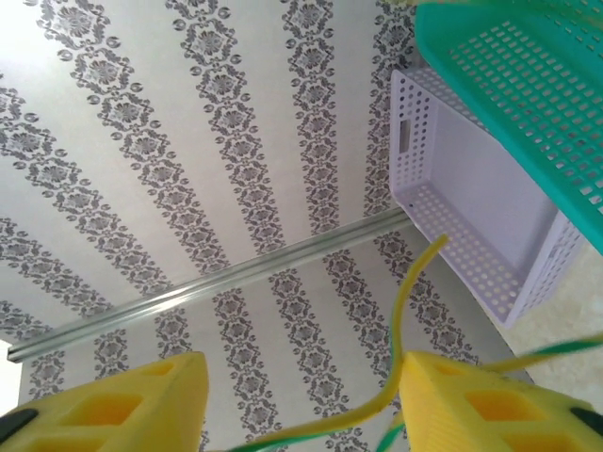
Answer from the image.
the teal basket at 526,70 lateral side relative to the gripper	Right
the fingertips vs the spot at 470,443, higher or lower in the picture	Higher
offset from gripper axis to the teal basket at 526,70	Right 23 centimeters; up 6 centimeters
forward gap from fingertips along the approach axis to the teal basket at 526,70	34 centimeters
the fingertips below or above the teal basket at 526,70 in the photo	Below
